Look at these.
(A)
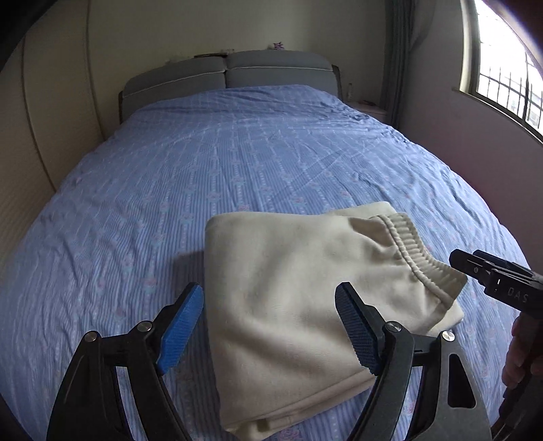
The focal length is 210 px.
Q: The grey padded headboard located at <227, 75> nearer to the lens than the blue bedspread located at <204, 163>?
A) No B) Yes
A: A
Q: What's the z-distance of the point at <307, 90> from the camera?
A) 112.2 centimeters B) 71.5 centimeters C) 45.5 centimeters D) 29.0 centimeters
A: A
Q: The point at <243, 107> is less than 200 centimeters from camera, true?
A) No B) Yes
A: B
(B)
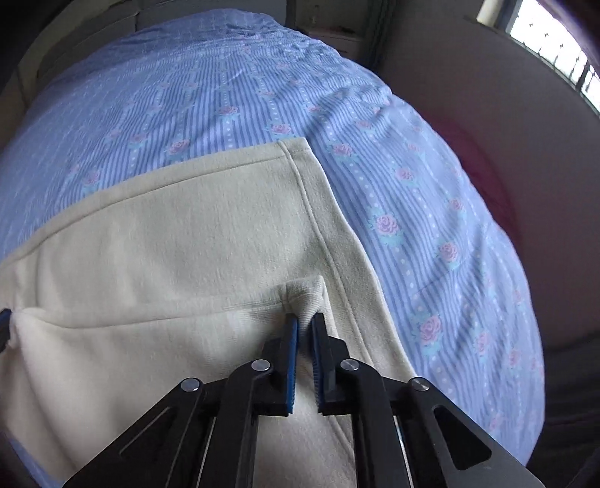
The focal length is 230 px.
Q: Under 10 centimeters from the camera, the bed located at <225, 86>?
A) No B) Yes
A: A
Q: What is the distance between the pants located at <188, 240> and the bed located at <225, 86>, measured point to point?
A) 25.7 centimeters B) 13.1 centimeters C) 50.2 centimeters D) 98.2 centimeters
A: A
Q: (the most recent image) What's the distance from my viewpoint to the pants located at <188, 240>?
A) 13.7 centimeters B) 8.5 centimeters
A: A
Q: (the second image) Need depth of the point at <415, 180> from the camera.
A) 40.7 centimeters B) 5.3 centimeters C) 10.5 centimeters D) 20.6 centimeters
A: D
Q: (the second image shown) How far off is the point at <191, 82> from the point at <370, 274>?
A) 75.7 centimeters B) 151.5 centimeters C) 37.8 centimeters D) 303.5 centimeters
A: C
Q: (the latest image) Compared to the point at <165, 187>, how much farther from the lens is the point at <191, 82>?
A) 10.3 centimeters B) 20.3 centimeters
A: A
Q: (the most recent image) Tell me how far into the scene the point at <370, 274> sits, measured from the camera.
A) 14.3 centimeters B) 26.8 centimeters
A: A
